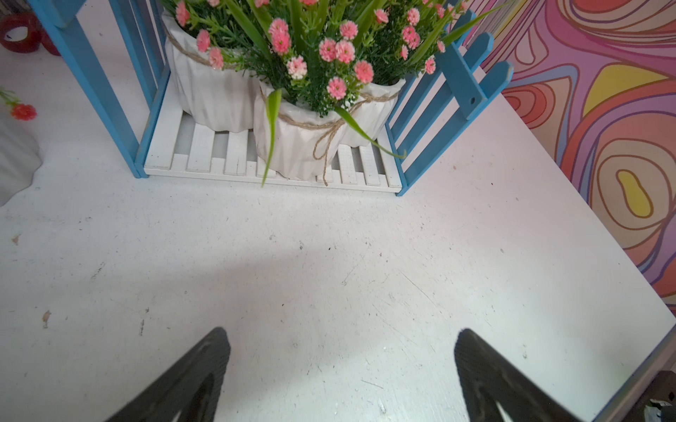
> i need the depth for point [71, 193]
approximately 19.6cm
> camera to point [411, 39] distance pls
approximately 18.3cm
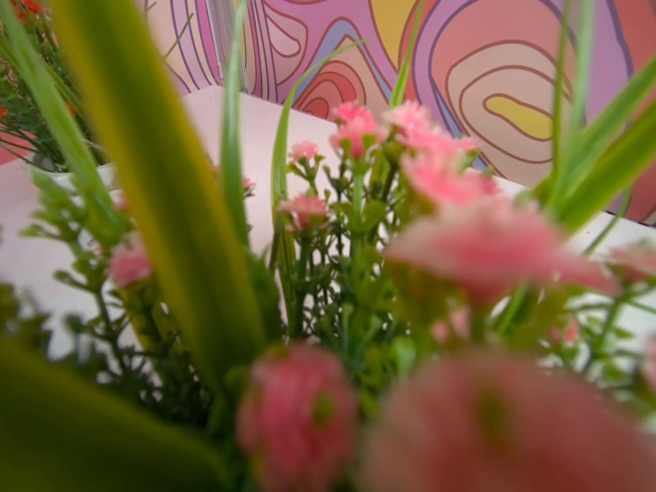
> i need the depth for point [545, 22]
approximately 30.0cm
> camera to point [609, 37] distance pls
approximately 28.3cm
